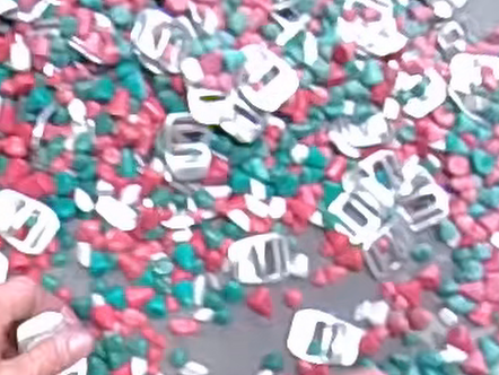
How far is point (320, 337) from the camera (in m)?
0.509
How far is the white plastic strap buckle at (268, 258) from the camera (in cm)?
51.4
